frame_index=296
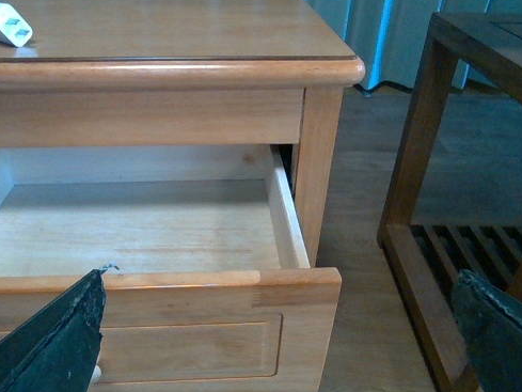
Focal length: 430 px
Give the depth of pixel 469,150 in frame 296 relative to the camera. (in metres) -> Close to 1.342 m.
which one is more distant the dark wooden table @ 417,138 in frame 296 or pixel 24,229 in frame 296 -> The dark wooden table @ 417,138 in frame 296 lies farther out.
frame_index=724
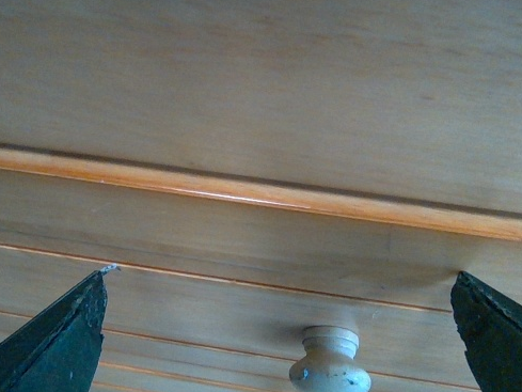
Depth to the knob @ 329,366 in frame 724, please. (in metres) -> About 0.128 m.
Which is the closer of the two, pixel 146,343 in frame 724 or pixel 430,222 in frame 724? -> Pixel 430,222 in frame 724.
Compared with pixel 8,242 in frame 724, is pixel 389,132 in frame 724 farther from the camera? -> No.
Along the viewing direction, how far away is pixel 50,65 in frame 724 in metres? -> It's 0.065 m away.
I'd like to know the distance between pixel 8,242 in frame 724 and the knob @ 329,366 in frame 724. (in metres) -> Just about 0.100 m.
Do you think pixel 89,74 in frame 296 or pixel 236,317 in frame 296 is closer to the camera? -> Pixel 236,317 in frame 296.
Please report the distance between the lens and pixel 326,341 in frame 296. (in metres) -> The camera is 0.333 m from pixel 326,341 in frame 296.
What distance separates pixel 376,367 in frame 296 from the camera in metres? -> Estimated at 0.693 m.
